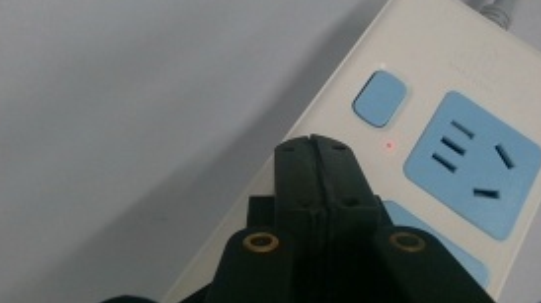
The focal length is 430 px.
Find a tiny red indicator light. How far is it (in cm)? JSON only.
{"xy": [390, 146], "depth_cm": 12.1}
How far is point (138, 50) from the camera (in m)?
0.154
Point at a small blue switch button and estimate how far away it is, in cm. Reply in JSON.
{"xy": [378, 97], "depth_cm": 12.5}
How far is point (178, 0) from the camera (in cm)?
16.3
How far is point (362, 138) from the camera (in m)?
0.120
